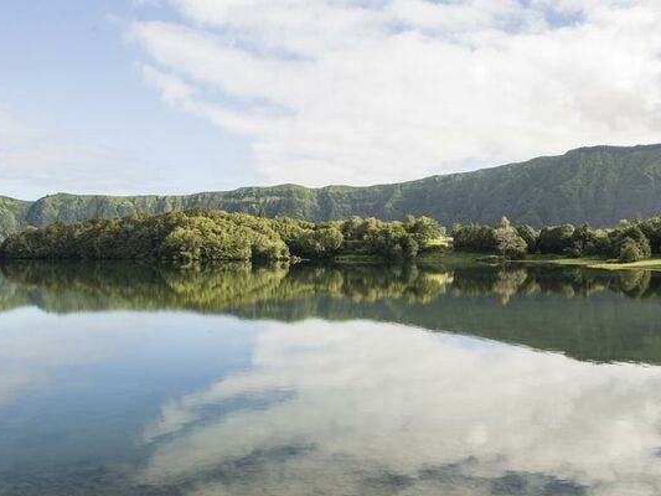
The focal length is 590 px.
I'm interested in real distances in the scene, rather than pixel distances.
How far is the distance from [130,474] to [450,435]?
34.6ft

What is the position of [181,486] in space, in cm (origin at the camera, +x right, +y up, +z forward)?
(-419, -678, 1702)

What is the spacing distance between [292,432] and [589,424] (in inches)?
442

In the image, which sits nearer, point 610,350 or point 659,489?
point 659,489

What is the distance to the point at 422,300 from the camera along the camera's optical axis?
6450cm

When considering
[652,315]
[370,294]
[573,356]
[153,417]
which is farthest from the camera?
[370,294]

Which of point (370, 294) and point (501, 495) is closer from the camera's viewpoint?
point (501, 495)

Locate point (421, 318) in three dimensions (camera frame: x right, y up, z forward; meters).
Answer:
(7.95, -6.17, 50.95)

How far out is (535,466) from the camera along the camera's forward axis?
17648mm

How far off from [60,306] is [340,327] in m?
34.3

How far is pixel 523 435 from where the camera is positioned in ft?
67.1

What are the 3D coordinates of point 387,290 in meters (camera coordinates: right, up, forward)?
(7.56, -5.68, 76.95)

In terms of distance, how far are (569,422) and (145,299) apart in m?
56.0

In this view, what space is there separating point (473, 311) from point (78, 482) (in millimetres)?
41636

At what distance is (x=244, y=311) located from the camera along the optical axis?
5641 centimetres

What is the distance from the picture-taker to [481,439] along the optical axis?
20.2m

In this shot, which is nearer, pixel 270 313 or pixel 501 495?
pixel 501 495

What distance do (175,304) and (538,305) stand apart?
123ft

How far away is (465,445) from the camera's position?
19577mm

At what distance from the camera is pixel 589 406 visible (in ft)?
78.3

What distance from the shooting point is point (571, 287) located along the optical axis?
247 feet

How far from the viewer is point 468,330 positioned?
4366 centimetres

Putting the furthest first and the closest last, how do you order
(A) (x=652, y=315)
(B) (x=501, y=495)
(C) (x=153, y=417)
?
(A) (x=652, y=315)
(C) (x=153, y=417)
(B) (x=501, y=495)
